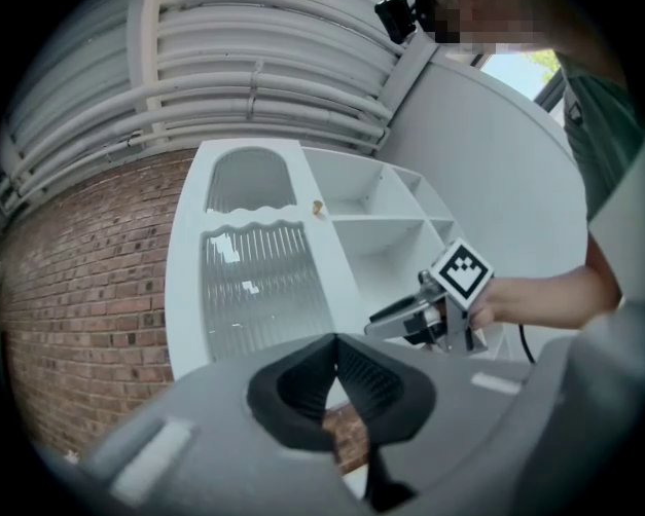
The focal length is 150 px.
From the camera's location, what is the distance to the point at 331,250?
0.279 metres

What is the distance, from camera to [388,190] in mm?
612

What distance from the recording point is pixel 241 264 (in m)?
0.235

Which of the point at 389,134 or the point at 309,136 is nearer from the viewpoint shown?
the point at 309,136

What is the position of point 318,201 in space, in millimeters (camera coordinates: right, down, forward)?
(-8, -111, 296)

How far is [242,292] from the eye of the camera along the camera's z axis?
219 millimetres

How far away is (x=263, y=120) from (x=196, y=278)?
1084 mm

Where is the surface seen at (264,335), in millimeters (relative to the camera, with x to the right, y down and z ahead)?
(-84, 112, 204)

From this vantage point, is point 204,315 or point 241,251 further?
point 241,251

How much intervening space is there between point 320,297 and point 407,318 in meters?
0.133

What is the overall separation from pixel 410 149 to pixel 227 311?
149.4 centimetres

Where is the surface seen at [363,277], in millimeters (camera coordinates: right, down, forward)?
(154, 72, 566)

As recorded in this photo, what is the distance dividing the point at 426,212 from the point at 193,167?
0.974m

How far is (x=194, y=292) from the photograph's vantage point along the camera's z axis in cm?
18.6

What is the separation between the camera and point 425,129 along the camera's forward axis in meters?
0.825

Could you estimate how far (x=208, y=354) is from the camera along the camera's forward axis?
16.1cm

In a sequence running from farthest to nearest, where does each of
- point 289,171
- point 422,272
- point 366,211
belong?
point 366,211, point 289,171, point 422,272

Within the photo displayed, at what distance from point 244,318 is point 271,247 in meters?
0.123

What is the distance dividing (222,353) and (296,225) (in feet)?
0.787

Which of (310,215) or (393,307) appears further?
(310,215)

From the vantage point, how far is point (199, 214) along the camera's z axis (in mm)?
236

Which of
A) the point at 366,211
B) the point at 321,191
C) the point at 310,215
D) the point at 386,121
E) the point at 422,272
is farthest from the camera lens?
the point at 386,121

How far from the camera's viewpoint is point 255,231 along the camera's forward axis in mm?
262
